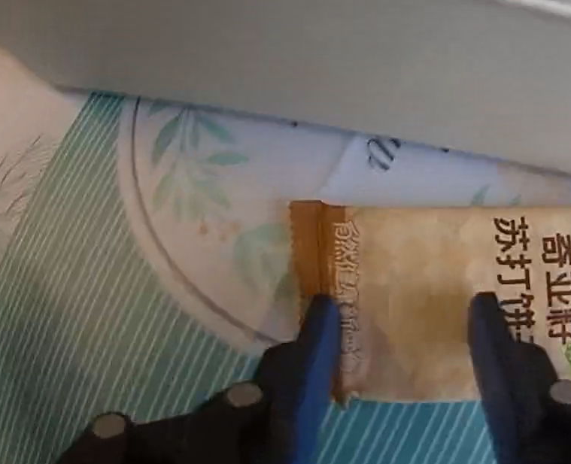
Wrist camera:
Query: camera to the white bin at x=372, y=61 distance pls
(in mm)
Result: The depth is 106 millimetres.
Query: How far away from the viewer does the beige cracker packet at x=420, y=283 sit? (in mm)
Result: It's roughly 130 millimetres from the lens.
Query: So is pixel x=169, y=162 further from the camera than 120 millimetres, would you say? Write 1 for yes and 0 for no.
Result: 1
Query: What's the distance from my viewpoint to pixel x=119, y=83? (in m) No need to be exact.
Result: The depth is 0.17 metres.
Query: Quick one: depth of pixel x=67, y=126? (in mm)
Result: About 191 millimetres.
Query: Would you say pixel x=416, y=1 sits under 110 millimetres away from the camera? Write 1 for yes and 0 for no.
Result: 1
